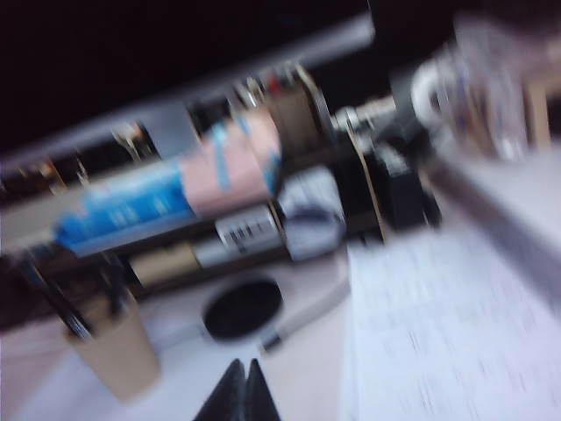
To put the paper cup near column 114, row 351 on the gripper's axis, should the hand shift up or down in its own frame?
down
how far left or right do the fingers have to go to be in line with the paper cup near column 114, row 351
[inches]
6.4 to the left
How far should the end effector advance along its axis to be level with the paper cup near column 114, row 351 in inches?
7.7
